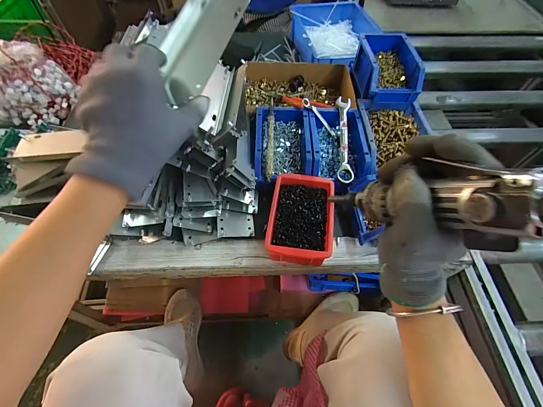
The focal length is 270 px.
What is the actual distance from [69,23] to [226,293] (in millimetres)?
2009

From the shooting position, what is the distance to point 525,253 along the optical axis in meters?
0.494

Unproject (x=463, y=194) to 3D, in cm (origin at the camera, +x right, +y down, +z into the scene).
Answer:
(12.4, -0.6, 17.3)

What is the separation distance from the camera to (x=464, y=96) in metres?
0.751

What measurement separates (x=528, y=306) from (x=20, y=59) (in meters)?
1.395

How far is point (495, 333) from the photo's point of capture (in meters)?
0.408

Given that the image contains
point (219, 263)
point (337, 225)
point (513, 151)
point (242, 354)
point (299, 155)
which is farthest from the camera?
point (513, 151)

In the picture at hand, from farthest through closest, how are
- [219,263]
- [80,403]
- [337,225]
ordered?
[337,225]
[219,263]
[80,403]

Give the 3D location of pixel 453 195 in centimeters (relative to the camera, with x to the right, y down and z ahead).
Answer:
(12.1, -0.5, 18.0)

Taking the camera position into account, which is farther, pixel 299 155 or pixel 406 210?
pixel 299 155

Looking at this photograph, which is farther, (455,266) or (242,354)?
(242,354)

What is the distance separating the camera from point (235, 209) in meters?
0.474

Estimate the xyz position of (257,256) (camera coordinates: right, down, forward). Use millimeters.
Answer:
(-23, 85, 426)

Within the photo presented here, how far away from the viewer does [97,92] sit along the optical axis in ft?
0.750

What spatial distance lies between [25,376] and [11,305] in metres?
0.059

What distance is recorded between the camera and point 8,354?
19.4 centimetres

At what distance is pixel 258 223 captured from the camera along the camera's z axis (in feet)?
1.532

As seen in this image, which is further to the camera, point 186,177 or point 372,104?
point 372,104

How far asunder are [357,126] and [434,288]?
1.208 feet

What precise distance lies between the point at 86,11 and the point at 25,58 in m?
1.689

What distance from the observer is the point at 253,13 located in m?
1.094

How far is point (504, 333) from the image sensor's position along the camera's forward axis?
40.6cm

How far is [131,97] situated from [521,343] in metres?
0.597
